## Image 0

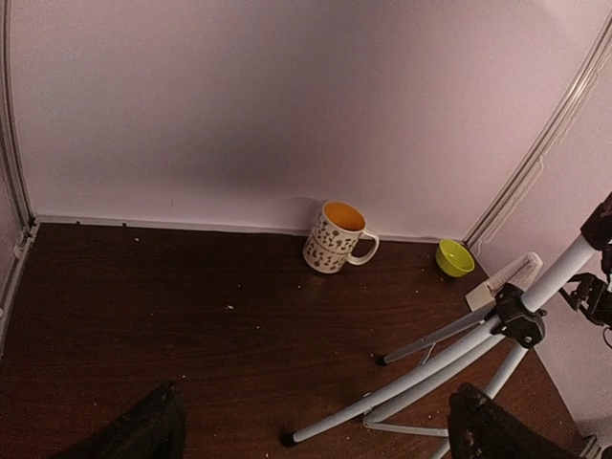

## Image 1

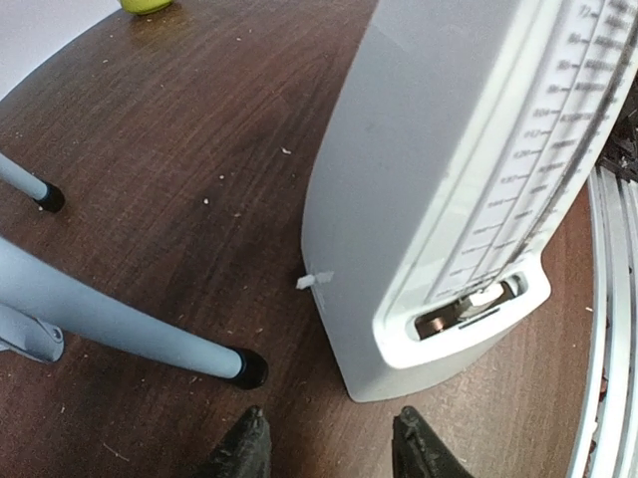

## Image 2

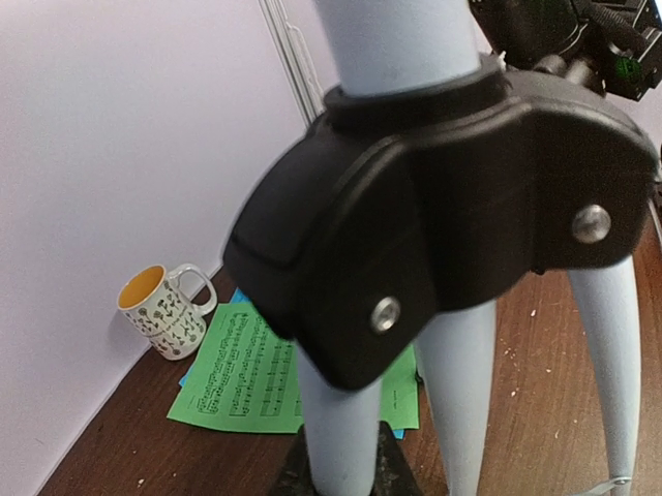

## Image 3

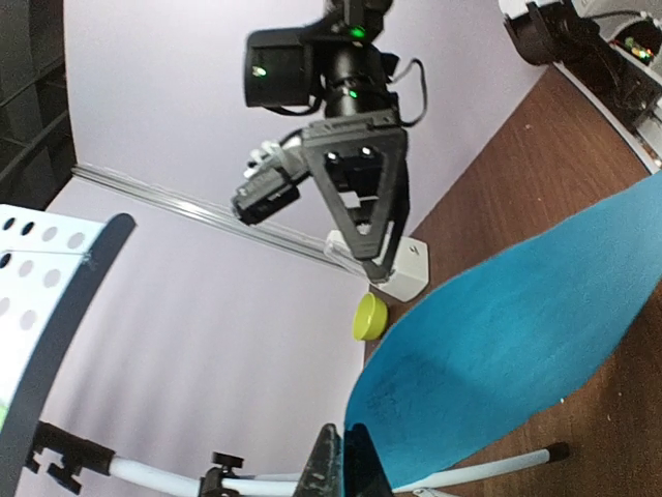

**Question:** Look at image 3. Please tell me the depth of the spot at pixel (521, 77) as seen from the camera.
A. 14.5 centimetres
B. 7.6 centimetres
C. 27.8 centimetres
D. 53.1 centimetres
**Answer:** D. 53.1 centimetres

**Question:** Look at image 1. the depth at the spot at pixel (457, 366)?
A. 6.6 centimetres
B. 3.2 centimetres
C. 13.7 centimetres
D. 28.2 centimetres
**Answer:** C. 13.7 centimetres

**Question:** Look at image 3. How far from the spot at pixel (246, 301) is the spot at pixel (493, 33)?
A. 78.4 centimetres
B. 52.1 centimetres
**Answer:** A. 78.4 centimetres

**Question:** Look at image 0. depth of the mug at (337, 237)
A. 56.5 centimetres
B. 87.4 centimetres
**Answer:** A. 56.5 centimetres

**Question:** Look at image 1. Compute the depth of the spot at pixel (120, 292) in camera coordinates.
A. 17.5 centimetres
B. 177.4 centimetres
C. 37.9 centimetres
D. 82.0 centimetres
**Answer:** A. 17.5 centimetres

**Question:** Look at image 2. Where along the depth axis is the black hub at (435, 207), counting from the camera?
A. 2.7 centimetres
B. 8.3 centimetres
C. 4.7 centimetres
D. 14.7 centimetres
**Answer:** C. 4.7 centimetres

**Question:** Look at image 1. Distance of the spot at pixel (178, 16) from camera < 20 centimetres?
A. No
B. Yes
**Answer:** A. No

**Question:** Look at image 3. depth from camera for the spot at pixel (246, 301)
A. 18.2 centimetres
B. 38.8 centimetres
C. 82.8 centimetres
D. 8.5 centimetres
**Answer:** C. 82.8 centimetres

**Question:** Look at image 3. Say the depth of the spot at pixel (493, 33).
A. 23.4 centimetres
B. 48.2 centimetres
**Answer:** B. 48.2 centimetres

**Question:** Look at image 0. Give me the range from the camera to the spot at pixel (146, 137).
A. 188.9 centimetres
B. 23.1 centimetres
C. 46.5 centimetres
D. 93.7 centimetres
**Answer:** C. 46.5 centimetres

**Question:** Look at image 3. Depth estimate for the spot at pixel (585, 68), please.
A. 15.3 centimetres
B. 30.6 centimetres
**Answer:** B. 30.6 centimetres

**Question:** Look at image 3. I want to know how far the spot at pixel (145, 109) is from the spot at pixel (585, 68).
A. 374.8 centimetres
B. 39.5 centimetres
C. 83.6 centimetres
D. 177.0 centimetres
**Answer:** C. 83.6 centimetres

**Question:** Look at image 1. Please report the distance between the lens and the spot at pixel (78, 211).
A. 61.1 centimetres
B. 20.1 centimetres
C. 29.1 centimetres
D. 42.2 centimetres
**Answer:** B. 20.1 centimetres

